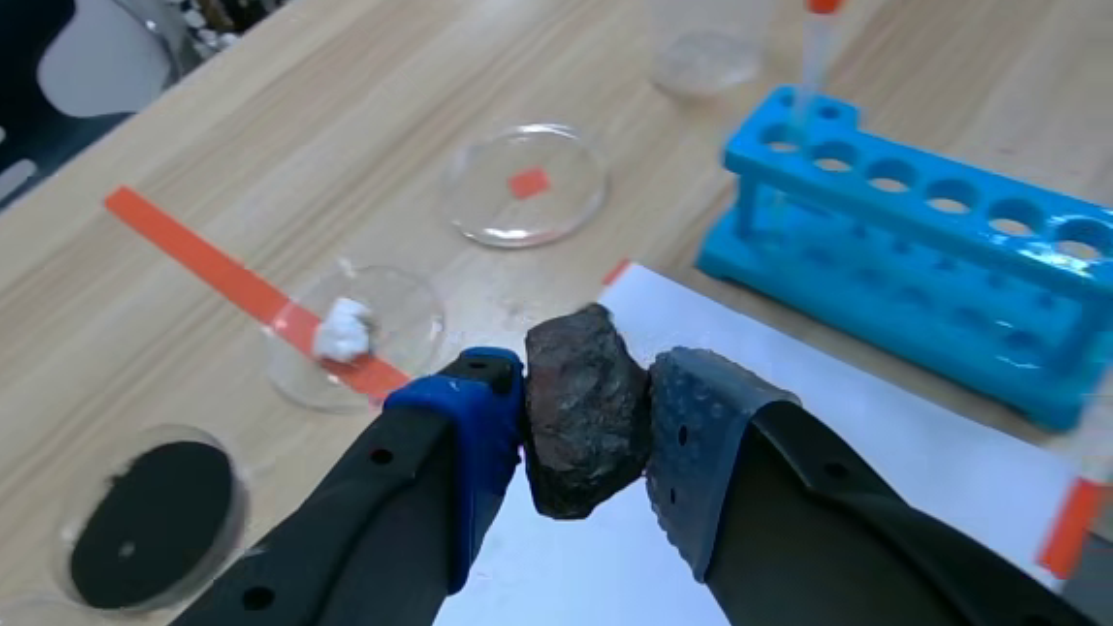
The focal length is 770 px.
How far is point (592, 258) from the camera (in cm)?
38.9
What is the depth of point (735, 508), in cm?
11.4
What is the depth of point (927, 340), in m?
0.309
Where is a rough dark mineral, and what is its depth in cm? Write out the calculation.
Pixel: (586, 409)
Opposite edges: (587, 305), (587, 516)
Apparent size = 516 - 305 = 211 px
Real size ≈ 4.0 cm
Depth = focal length · real size / apparent size = 770 · 4.0 / 211 = 14.6 cm
